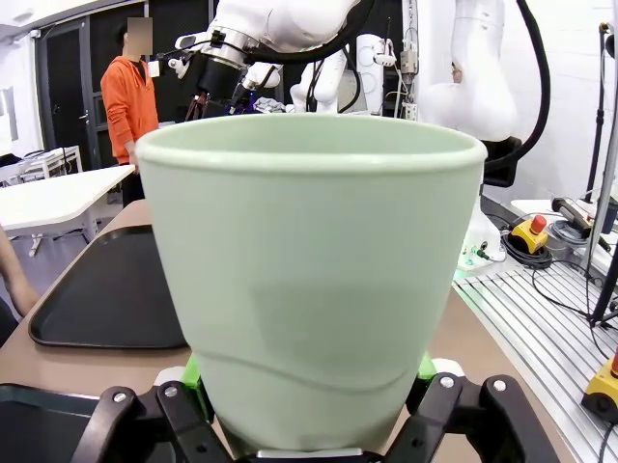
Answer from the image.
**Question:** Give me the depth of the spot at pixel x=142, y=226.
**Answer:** I'd say 61.8 cm.

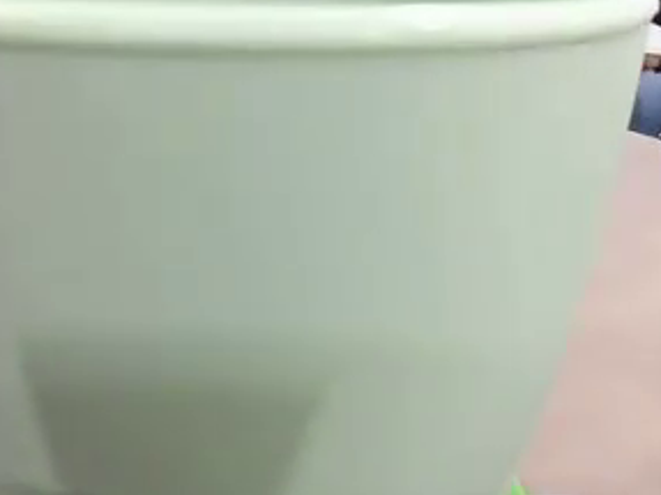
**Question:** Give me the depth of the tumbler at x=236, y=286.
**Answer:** I'd say 5.9 cm.

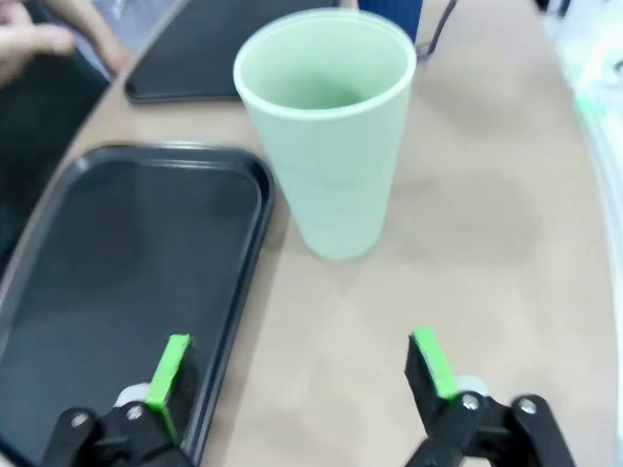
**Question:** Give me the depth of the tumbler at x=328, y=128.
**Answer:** I'd say 15.7 cm.

